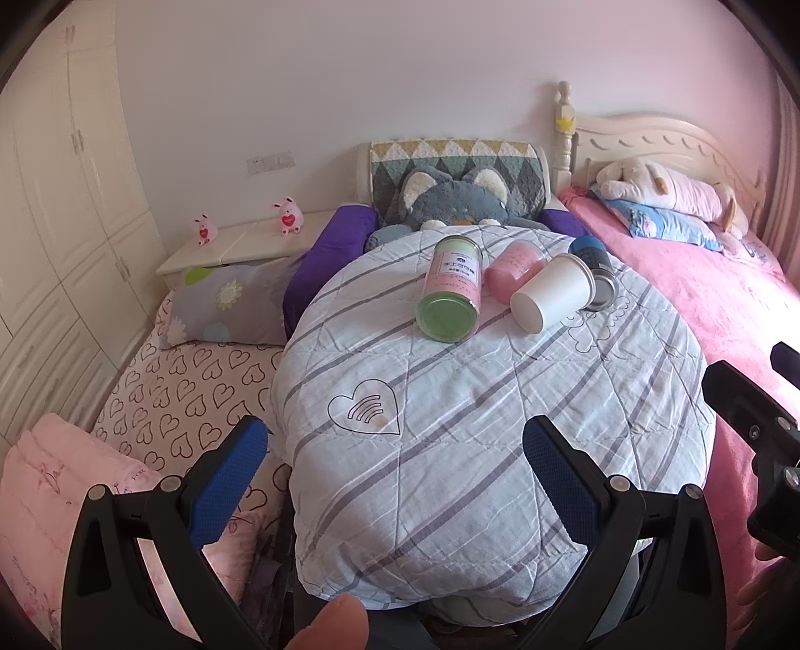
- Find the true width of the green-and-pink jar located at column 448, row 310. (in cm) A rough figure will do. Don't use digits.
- six centimetres
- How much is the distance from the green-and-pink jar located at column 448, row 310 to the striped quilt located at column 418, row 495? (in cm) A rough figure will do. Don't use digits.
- eighteen centimetres
